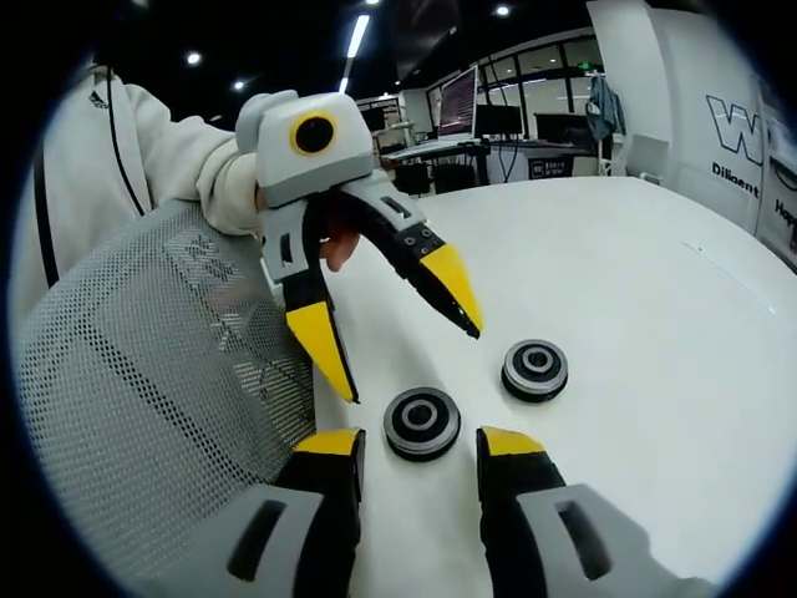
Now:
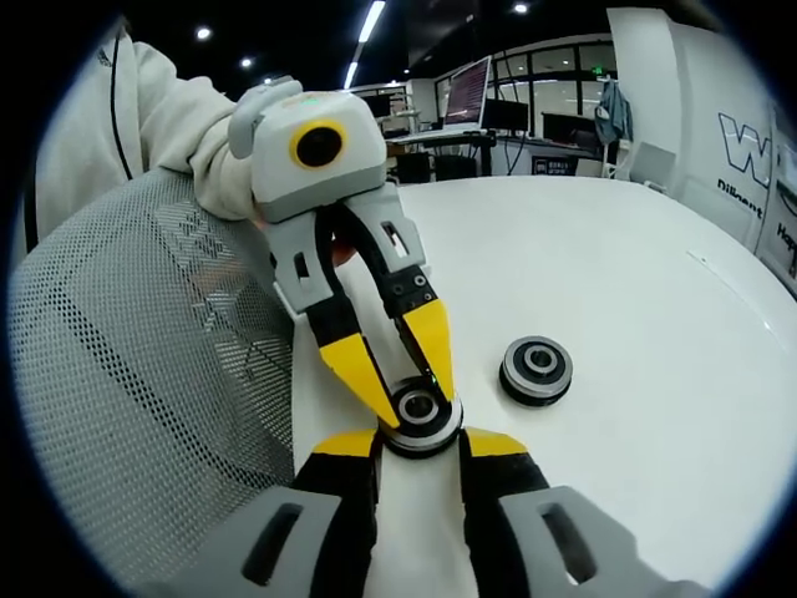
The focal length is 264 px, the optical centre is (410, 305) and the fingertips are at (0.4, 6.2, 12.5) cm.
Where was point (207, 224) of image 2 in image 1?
[215, 247]
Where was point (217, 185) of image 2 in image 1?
[222, 200]
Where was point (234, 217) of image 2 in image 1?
[240, 232]
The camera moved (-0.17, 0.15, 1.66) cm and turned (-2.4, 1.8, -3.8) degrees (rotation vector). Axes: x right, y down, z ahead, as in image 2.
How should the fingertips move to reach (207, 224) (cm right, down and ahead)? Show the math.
Match in image 1: (215, 247)
Lens distortion: too large to triangulate
Estimated depth ≈ 17.9 cm
Right of the camera ≈ -18.4 cm
Down from the camera ≈ -7.4 cm
From the fingertips = (right, down, depth) − fingertips = (-18.4, -7.4, 17.9) − (0.4, 6.2, 12.5) = (-18.8, -13.6, 5.4) cm
If I closed now, would that point be between the fingertips? no
